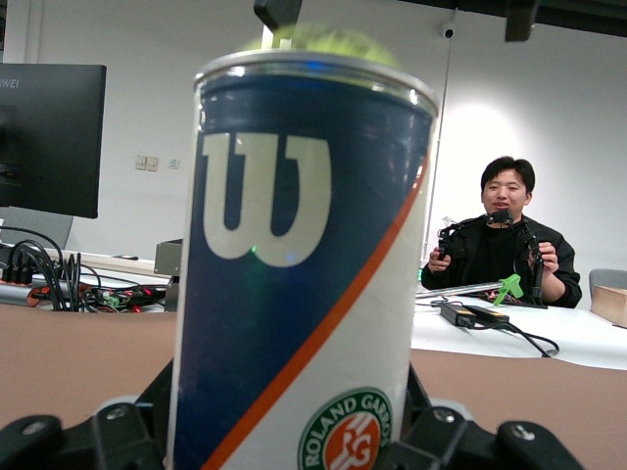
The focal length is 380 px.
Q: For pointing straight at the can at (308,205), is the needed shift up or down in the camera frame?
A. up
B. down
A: A
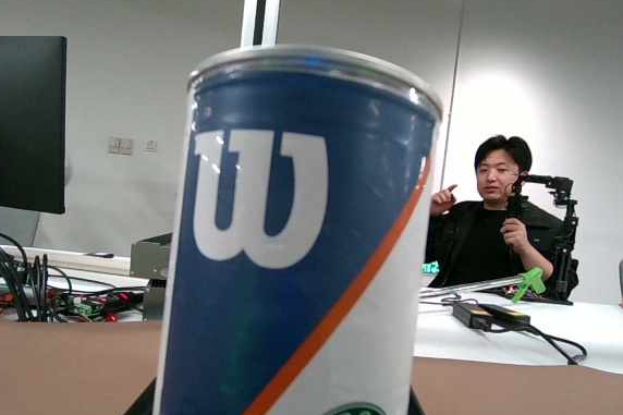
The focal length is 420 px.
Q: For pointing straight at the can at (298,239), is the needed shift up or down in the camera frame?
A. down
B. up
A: B
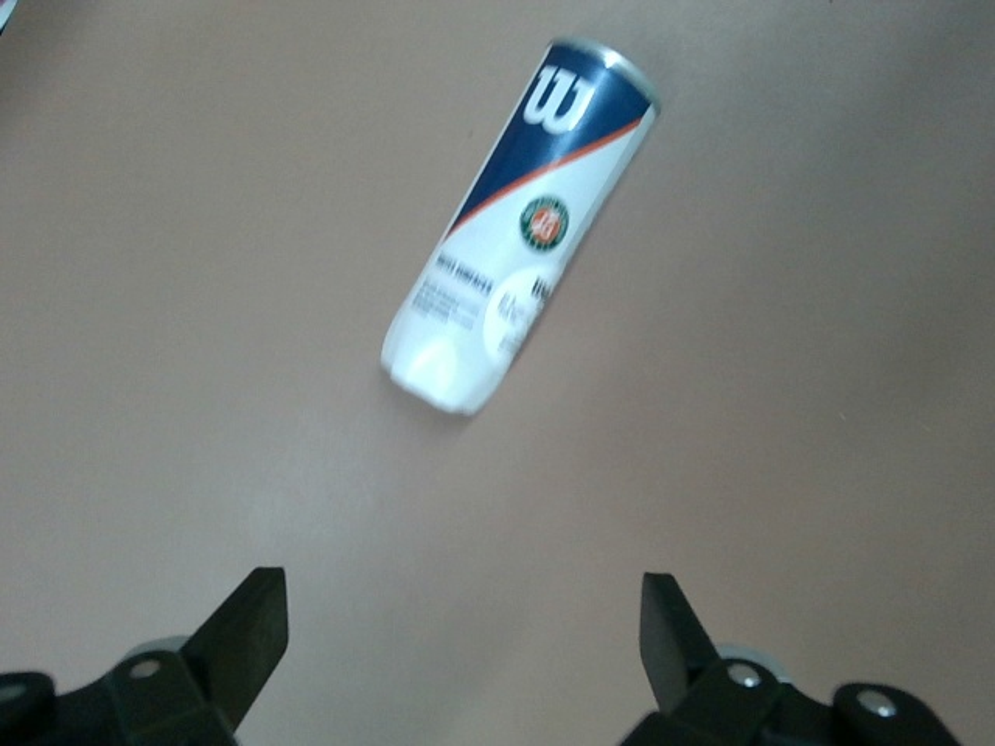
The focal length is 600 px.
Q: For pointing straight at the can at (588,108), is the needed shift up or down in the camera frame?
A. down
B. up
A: B
